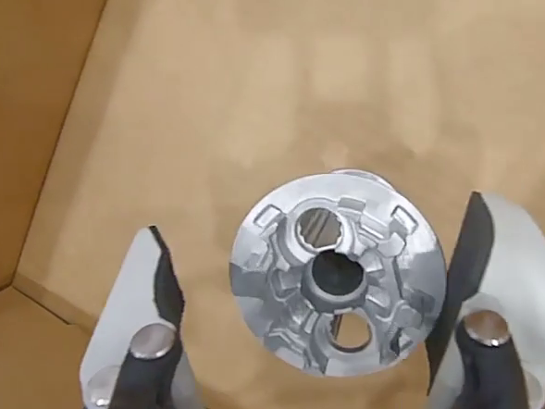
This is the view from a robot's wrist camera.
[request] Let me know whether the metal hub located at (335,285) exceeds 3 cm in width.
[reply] yes
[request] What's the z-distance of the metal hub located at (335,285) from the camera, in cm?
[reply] Roughly 11.7 cm from the viewpoint.
